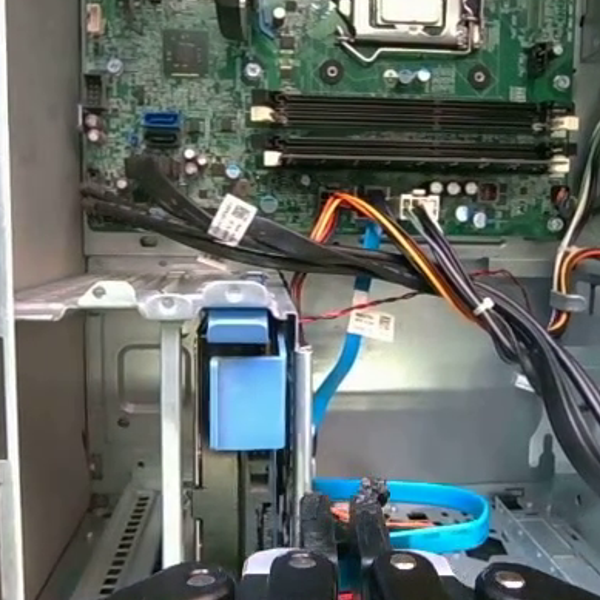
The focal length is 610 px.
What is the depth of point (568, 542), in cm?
30.2
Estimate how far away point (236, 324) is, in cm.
16.3
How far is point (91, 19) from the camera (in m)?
0.29
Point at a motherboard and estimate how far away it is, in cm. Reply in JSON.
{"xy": [295, 53], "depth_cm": 29.8}
